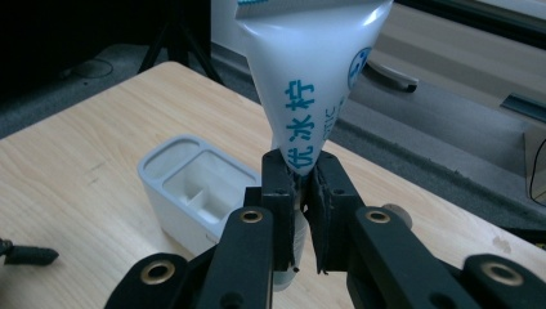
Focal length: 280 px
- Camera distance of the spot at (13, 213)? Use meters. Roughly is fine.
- 0.35m
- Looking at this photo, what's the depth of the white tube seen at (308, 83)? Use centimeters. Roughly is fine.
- 7cm
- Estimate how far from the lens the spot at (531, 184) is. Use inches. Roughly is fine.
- 53in
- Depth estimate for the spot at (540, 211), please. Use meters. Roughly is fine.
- 1.24m
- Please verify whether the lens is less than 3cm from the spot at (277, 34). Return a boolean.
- false
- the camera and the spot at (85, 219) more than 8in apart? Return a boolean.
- true
